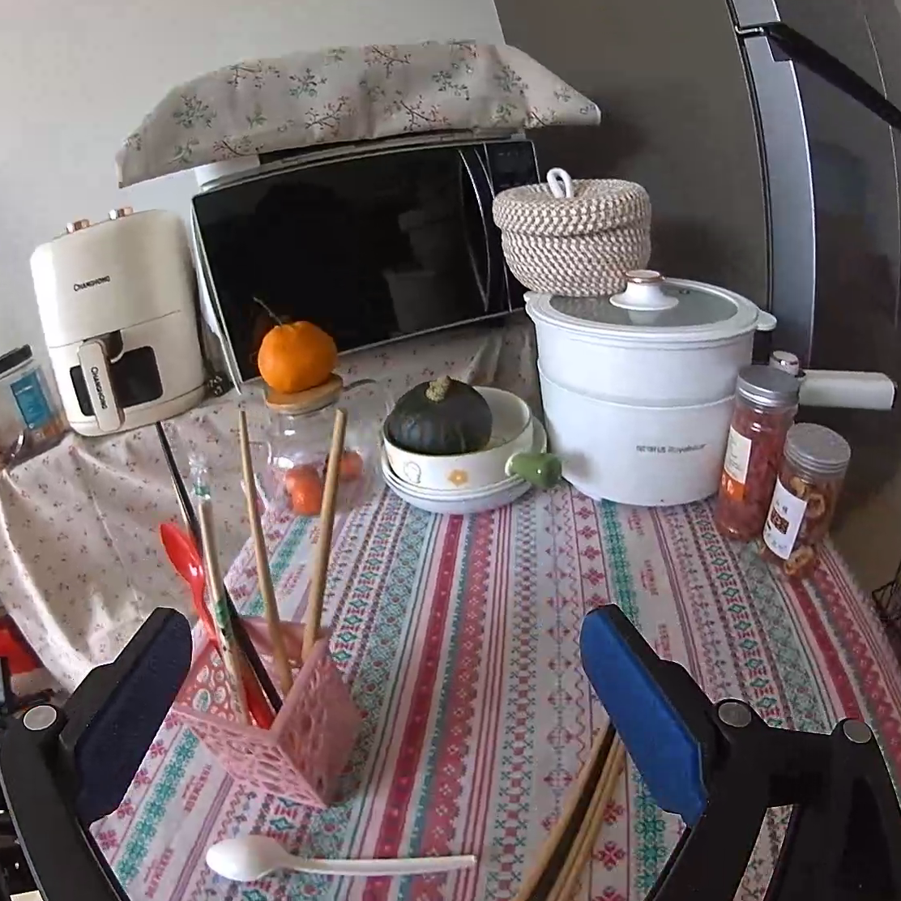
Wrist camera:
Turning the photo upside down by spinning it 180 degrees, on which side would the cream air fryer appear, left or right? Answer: right
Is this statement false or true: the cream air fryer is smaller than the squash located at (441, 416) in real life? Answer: false
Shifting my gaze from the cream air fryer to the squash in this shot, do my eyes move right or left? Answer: right
